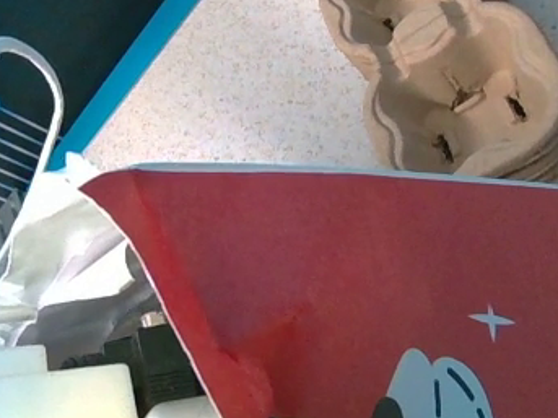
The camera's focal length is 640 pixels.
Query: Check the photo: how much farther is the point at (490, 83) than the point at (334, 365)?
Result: about 282 mm
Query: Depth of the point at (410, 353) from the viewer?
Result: about 115 mm
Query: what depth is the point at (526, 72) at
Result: about 332 mm
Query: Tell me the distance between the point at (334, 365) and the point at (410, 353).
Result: about 19 mm
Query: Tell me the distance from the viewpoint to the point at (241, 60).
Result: about 611 mm
